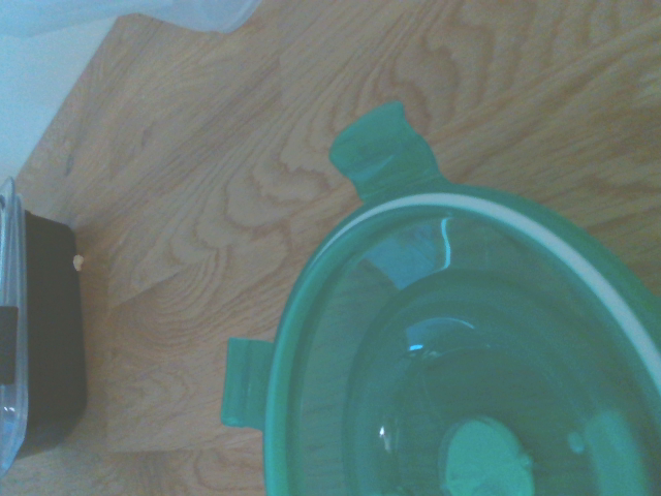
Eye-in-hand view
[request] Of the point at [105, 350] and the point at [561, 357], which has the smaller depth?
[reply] point at [561, 357]
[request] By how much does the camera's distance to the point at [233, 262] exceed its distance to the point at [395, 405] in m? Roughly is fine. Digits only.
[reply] 0.11
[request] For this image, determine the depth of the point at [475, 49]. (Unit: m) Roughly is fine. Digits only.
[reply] 0.21
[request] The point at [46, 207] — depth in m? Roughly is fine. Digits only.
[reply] 0.65
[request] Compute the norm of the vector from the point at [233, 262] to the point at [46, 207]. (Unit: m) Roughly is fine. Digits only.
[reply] 0.40
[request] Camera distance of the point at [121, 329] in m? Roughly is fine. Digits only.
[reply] 0.45
